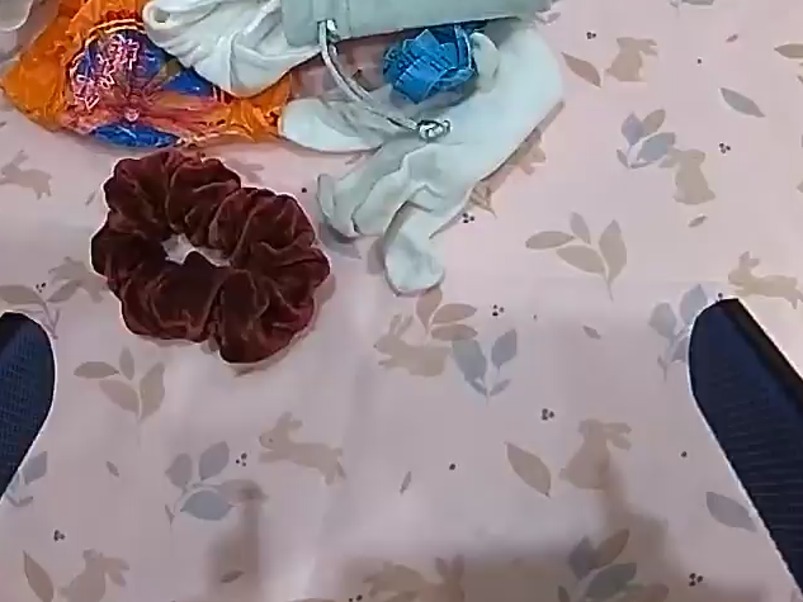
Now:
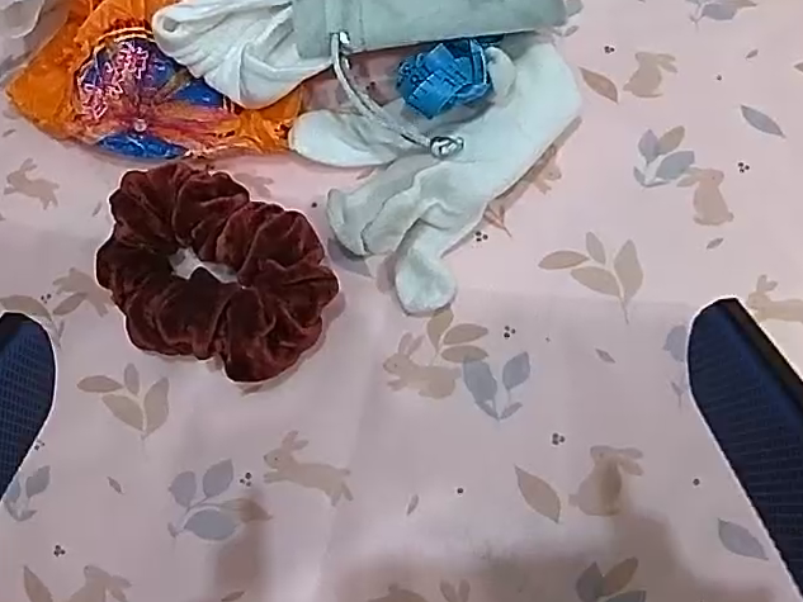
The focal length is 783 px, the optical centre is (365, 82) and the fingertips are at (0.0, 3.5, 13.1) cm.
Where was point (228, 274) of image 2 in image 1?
[221, 258]
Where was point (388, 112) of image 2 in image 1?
[376, 97]
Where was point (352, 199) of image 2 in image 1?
[341, 183]
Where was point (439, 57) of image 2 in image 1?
[424, 43]
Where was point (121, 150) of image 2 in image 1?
[113, 139]
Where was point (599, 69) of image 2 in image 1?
[581, 53]
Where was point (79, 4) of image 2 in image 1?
out of view
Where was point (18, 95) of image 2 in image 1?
[10, 88]
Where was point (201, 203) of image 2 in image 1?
[193, 189]
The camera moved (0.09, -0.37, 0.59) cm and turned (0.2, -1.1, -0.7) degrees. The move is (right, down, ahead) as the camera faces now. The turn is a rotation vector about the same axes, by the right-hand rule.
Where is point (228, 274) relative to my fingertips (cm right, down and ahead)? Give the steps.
Match in image 1: (221, 258)
Lens distortion: small
Corrected for the turn = (221, 258) rotated by (-0.2, 1.1, 0.7) degrees = (234, 259)
Shift in y = 259 − 274 = -15 px
Pixels from centre = 259 − 82 = 177 px
Depth = (focal length × move down − pixels from centre × move ahead) / shift = (783 × (-0.37) − 177 × 0.59) / (-15) = (-289.71 − 104.43) / (-15) = -394.14 / (-15) = 26.3 cm
Right of the camera ≈ -4.7 cm
Down from the camera ≈ 6.6 cm
Offset = (right, down, depth) − fingertips = (-4.7, 6.6, 26.3) − (0.0, 3.5, 13.1) = (-4.7, 3.1, 13.2) cm
If I closed now, would that point be between the fingertips? no
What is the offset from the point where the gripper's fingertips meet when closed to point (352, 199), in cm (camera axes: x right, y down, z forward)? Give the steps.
Match in image 1: (341, 183)
Lens distortion: small
Corrected for the turn = (341, 183) rotated by (-0.2, 1.1, 0.7) degrees = (355, 186)
Shift in y = 186 − 199 = -13 px
Pixels from centre = 186 − 82 = 104 px
Depth = (focal length × move down − pixels from centre × move ahead) / shift = (783 × (-0.37) − 104 × 0.59) / (-13) = (-289.71 − 61.36) / (-13) = -351.07 / (-13) = 27.0 cm
Right of the camera = (x − centre x) × depth / focal length = (352 − 365) × 27.0 / 783 = -0.4 cm
Down from the camera = (y − centre y) × depth / focal length = (199 − 82) × 27.0 / 783 = 4.0 cm
Offset = (right, down, depth) − fingertips = (-0.4, 4.0, 27.0) − (0.0, 3.5, 13.1) = (-0.4, 0.5, 13.9) cm
If I closed now, would that point be between the fingertips? no
